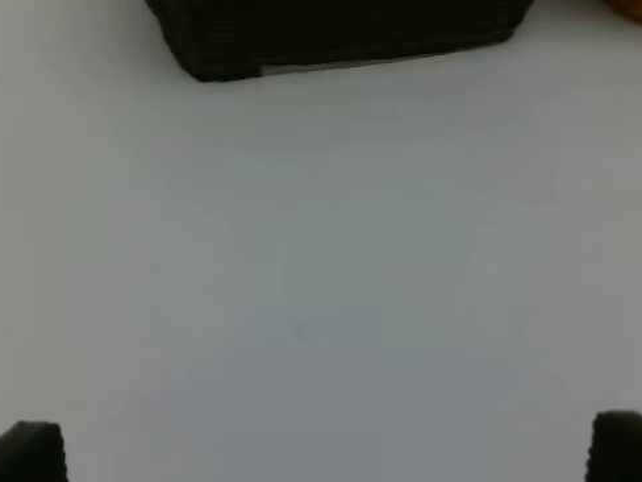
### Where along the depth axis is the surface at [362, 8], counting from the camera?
19.2 inches

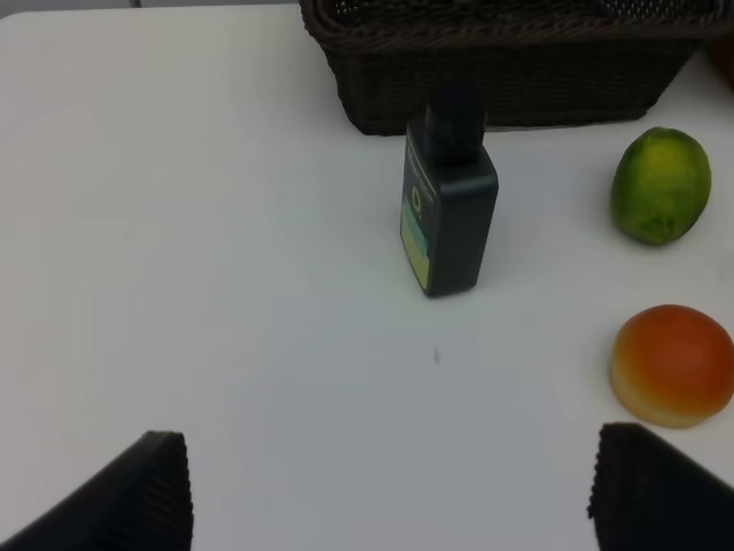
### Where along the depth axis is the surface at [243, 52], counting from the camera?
23.0 inches

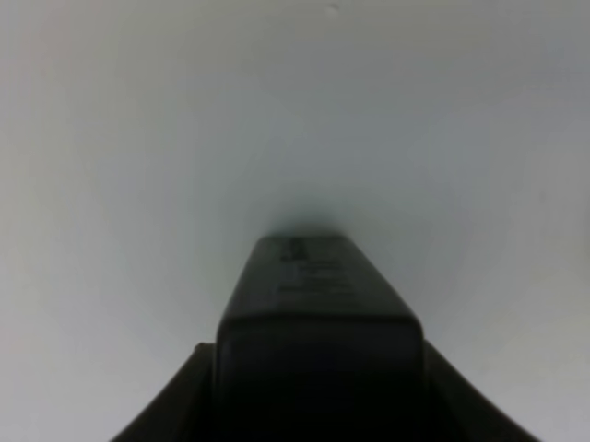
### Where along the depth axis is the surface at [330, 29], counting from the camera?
6.2 inches

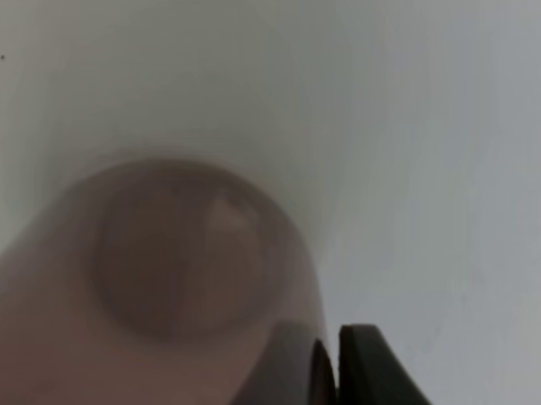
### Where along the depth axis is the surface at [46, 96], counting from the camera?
6.1 inches

